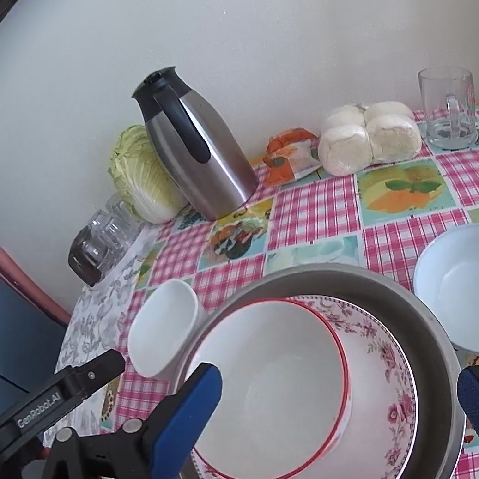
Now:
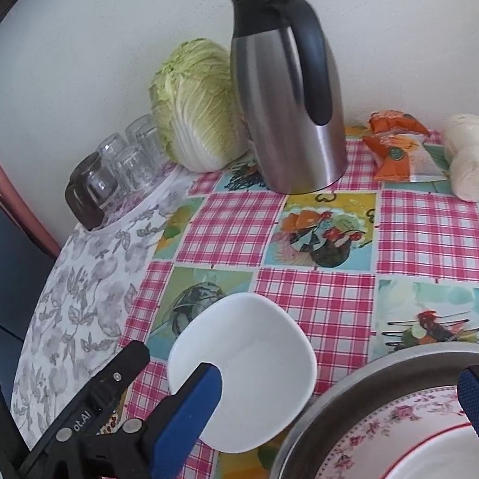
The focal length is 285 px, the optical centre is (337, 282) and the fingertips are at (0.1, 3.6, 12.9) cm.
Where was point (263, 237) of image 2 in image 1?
[198, 253]
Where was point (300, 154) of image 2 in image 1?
[217, 188]
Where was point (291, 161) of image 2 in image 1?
[211, 195]
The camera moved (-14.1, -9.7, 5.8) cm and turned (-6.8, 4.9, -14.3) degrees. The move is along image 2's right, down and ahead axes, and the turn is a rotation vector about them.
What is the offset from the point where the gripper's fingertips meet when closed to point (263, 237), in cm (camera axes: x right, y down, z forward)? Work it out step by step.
In image 1: (198, 253)
Lens distortion: too large to triangulate
Estimated depth ≈ 32.0 cm
Right of the camera ≈ -8.6 cm
Down from the camera ≈ -5.3 cm
From the fingertips = (right, down, depth) - fingertips = (-8.6, -5.3, 32.0) - (0.1, 3.6, 12.9) = (-8.7, -8.9, 19.1) cm
Between the fingers? no
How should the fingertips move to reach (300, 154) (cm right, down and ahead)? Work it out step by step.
In image 1: (217, 188)
Lens distortion: too large to triangulate
Estimated depth ≈ 31.1 cm
Right of the camera ≈ -4.3 cm
Down from the camera ≈ -15.2 cm
From the fingertips = (right, down, depth) - fingertips = (-4.3, -15.2, 31.1) - (0.1, 3.6, 12.9) = (-4.4, -18.8, 18.2) cm
Between the fingers? no
